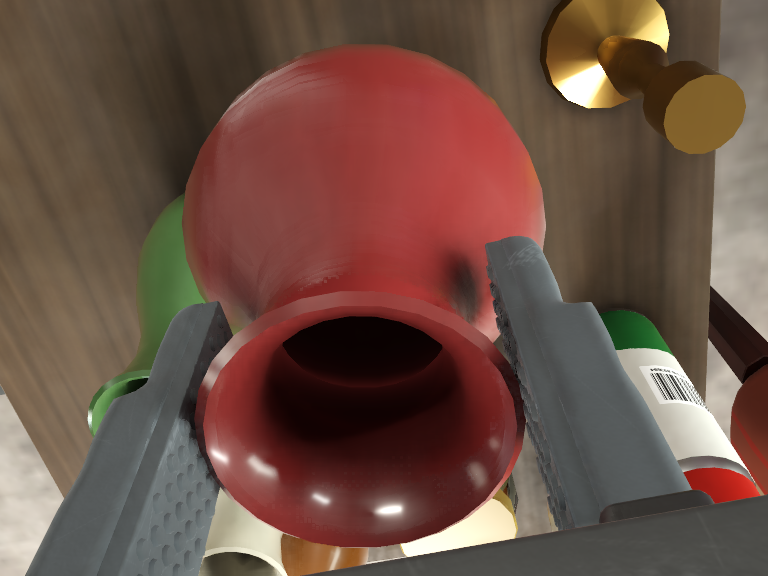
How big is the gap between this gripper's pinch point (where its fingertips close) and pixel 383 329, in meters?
0.072

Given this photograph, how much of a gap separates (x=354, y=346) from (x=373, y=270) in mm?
93

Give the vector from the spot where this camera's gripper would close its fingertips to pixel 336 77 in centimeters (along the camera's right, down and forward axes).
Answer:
(-0.6, -5.2, 0.7)

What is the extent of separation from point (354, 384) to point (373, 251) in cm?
6.5

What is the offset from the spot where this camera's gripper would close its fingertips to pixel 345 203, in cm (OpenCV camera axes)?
(-0.3, -2.2, -1.0)

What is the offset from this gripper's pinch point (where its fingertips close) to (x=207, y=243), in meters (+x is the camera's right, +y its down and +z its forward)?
(-0.036, -0.015, 0.012)

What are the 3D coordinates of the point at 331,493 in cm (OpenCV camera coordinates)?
(-1.0, 3.9, 13.7)

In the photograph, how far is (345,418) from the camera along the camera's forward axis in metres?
0.150

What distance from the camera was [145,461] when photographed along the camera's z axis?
110mm

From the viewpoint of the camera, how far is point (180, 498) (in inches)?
4.47

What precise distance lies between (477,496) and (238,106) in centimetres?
10.3

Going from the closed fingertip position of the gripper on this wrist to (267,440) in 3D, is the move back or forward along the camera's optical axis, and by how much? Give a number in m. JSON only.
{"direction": "back", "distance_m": 0.022}

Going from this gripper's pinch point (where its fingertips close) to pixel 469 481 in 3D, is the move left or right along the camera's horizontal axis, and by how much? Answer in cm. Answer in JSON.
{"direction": "right", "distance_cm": 2.0}

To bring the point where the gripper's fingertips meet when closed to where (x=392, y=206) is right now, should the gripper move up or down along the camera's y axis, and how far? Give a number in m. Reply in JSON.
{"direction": "up", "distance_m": 0.021}

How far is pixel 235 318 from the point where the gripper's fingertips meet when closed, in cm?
3.0

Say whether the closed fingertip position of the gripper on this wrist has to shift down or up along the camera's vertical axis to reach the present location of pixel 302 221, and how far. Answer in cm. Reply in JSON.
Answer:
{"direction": "up", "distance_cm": 1.8}

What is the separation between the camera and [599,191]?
1.475ft

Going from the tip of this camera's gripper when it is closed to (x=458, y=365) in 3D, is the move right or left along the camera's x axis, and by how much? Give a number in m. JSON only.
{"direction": "right", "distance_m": 0.018}

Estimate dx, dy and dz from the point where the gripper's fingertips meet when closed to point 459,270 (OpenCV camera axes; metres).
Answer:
(0.021, -0.008, -0.006)

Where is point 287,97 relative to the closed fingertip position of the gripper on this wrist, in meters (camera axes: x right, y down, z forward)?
(-0.017, -0.048, 0.007)
